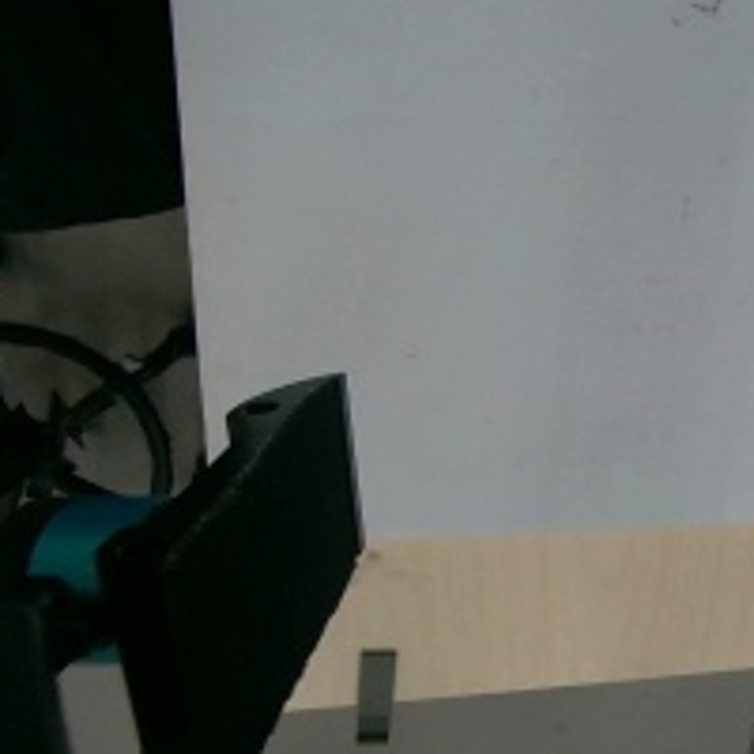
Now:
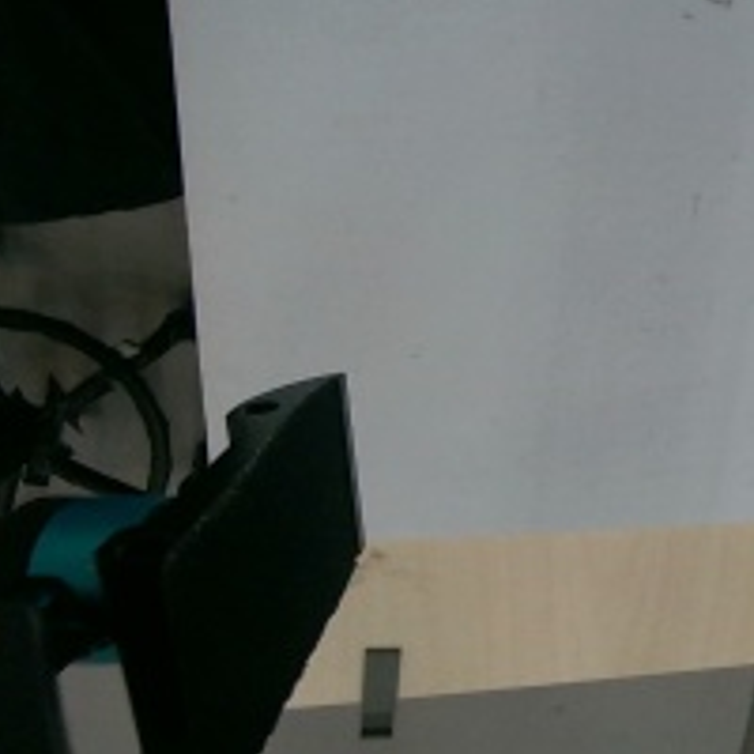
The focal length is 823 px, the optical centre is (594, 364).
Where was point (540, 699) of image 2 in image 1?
[542, 718]
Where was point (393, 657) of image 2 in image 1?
[389, 660]
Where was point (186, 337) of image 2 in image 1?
[188, 349]
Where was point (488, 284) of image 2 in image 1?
[482, 285]
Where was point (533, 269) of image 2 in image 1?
[526, 270]
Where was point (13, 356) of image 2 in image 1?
[17, 372]
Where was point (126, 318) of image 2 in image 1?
[129, 334]
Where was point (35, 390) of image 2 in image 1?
[39, 405]
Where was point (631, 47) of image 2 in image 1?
[621, 52]
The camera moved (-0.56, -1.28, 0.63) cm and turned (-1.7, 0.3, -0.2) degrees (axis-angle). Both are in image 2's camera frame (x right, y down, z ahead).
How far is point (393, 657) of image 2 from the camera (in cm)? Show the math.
In image 1: (389, 660)
Lens distortion: small
Without the rotation = (389, 660) rotated by (1.7, -0.3, 0.2) degrees = (386, 632)
Shift in y = 632 - 657 = -25 px
Pixels from centre = 632 - 364 = 268 px
Depth = (focal length · move down - pixels from centre · move ahead) / shift = (823 · (-1.28) - 268 · 0.63) / (-25) = (-1053.44 - 168.84) / (-25) = -1222.28 / (-25) = 48.9 cm
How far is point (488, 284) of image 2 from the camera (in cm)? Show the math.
In image 1: (482, 285)
Lens distortion: small
Without the rotation = (482, 285) rotated by (1.7, -0.3, 0.2) degrees = (478, 260)
Shift in y = 260 - 284 = -24 px
Pixels from centre = 260 - 364 = -104 px
Depth = (focal length · move down - pixels from centre · move ahead) / shift = (823 · (-1.28) - (-104) · 0.63) / (-24) = (-1053.44 - (-65.52)) / (-24) = -987.92 / (-24) = 41.2 cm
